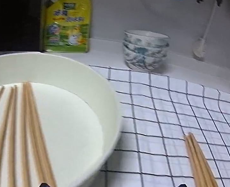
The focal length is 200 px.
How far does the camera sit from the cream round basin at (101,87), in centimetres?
28.2
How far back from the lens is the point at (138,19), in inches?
22.0
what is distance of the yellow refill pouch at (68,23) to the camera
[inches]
21.1
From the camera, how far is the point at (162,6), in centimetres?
53.8
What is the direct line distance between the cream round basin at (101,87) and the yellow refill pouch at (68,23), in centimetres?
34.2
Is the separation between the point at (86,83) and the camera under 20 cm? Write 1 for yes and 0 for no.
0
